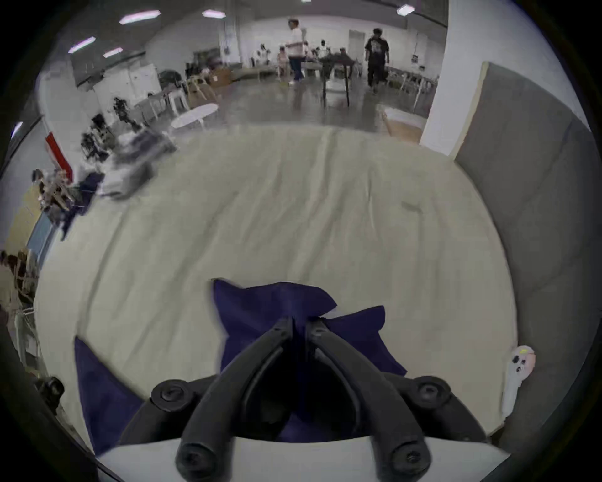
What's the camera depth reading for the spot at pixel (x=402, y=274)?
A. 2032 millimeters
B. 222 millimeters
C. 972 millimeters
D. 465 millimeters
B
Which is closer to where the photo was taken from, the spot at pixel (x=444, y=188) or the spot at pixel (x=163, y=349)?
A. the spot at pixel (x=444, y=188)
B. the spot at pixel (x=163, y=349)
B
Find the real distance, not the image one, between the spot at pixel (x=395, y=118) and the spot at pixel (x=352, y=276).
A. 2663 millimeters
B. 5059 millimeters
C. 1402 millimeters
A
what is distance of the spot at pixel (x=352, y=276) to the camera
A. 726 millimeters
B. 125 millimeters
C. 403 millimeters
D. 224 millimeters
D
How far from the camera would you say the spot at pixel (x=326, y=100) is?
A. 1934 millimeters
B. 407 millimeters
C. 1151 millimeters
D. 684 millimeters
A
Compute the depth of the spot at pixel (x=297, y=172) in camera coordinates.
A. 343 millimeters
B. 685 millimeters
A
distance the spot at pixel (x=163, y=349) and the spot at pixel (x=297, y=172)
A. 384 millimeters
B. 658 millimeters
A
